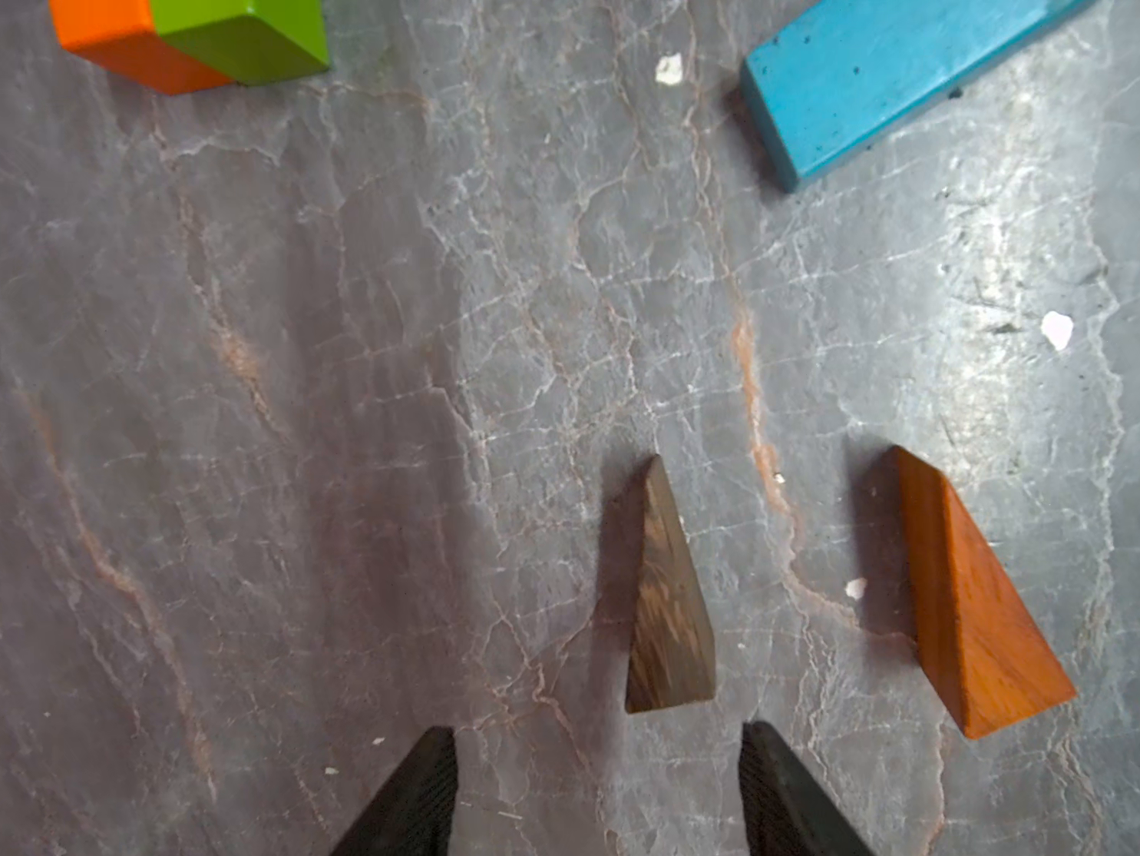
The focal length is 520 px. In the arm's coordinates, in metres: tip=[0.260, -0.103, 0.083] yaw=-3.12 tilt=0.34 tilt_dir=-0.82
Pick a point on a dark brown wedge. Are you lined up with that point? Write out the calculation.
Dark brown wedge: at (664, 608)
Going straight down, the gripper lands at: (635, 623)
Offset right in the image ≈ 0.007 m
Offset up in the image ≈ 0.005 m
Image right, in the arm's axes = (cos(yaw), sin(yaw)) = (cos(-3.12), sin(-3.12)) = (-1.000, -0.022)
Image up, in the arm's axes = (-sin(yaw), cos(yaw)) = (0.022, -1.000)
Move = offset right * image right + offset up * image up = 0.007 * (-1.000, -0.022) + 0.005 * (0.022, -1.000) = (-0.007, -0.005) m
Goal = tip + move = (0.260, -0.103) + (-0.007, -0.005) = (0.253, -0.108) m
Length of the move = sqrt((-0.007)^2 + (-0.005)^2) = 0.009 m
Lined up (within 0.02 m)? 0.009 < 0.02, so yes
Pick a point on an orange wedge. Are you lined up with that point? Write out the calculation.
Orange wedge: at (975, 615)
Going straight down, the gripper lands at: (635, 623)
Offset right in the image ≈ 0.078 m
Offset up in the image ≈ 0.010 m
Image right, in the arm's axes = (cos(yaw), sin(yaw)) = (cos(-3.12), sin(-3.12)) = (-1.000, -0.022)
Image up, in the arm's axes = (-sin(yaw), cos(yaw)) = (0.022, -1.000)
Move = offset right * image right + offset up * image up = 0.078 * (-1.000, -0.022) + 0.010 * (0.022, -1.000) = (-0.078, -0.012) m
Goal = tip + move = (0.260, -0.103) + (-0.078, -0.012) = (0.182, -0.115) m
Length of the move = sqrt((-0.078)^2 + (-0.012)^2) = 0.079 m
Lined up (within 0.02 m)? 0.079 >= 0.02, so no
